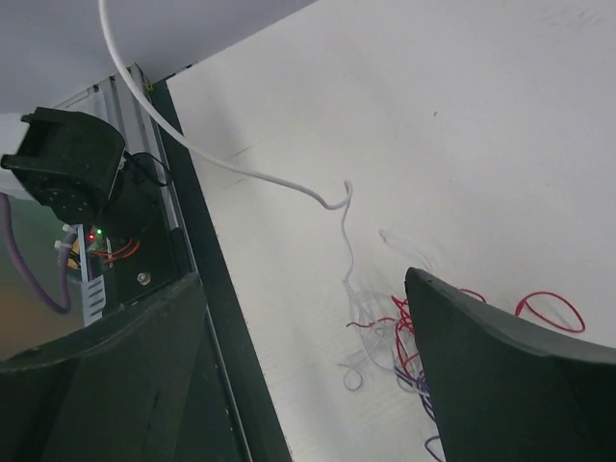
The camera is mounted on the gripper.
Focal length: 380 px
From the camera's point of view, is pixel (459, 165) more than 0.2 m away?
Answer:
Yep.
